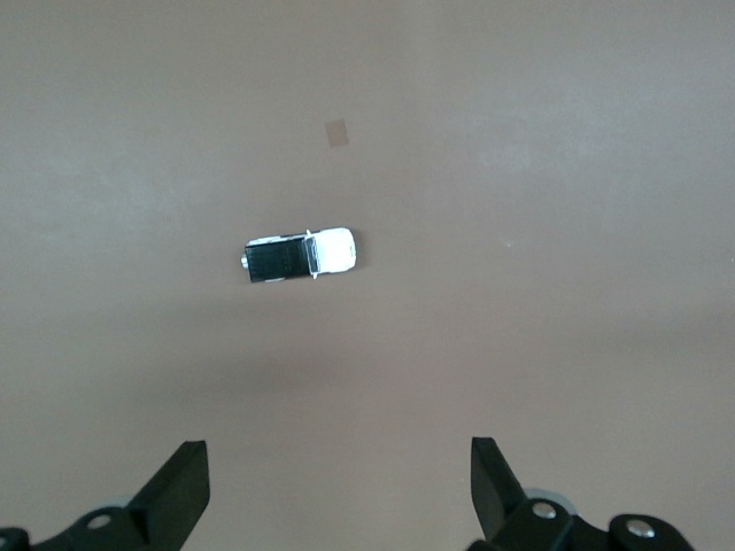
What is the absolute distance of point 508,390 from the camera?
56.9cm

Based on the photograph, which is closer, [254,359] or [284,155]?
[284,155]

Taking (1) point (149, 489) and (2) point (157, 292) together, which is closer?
(1) point (149, 489)

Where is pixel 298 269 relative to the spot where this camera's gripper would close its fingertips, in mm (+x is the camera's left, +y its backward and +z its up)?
(75, -359, 76)

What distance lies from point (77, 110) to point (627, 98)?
2.149 ft

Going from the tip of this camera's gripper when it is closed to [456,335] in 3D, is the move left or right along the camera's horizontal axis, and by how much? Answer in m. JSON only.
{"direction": "right", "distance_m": 0.118}

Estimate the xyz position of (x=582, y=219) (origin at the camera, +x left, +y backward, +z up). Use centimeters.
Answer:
(-25.4, -53.1, 7.3)

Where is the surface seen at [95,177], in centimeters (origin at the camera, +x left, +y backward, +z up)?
(34.4, -55.2, 12.9)

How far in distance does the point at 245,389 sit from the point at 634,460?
1.701 ft

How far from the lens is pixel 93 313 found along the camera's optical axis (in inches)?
22.84

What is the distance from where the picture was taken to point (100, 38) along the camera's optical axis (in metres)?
0.52

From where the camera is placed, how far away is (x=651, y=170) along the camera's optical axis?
518 millimetres

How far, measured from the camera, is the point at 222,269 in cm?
56.4

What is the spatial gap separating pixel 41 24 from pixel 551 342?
72.6 cm

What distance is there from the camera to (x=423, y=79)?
0.52 m

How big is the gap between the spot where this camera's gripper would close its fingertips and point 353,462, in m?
0.47

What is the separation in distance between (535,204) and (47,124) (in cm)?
60.5

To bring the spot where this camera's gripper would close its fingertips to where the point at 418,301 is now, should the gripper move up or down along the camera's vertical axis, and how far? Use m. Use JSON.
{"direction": "up", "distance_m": 0.036}

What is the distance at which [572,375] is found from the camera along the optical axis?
562mm

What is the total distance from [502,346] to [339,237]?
9.66 inches

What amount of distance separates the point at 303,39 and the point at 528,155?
0.30m

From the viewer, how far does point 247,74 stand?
0.52m

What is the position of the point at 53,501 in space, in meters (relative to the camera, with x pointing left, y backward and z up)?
(0.450, -0.626, -0.313)

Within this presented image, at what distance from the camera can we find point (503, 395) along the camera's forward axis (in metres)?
0.57

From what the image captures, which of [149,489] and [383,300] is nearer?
[149,489]
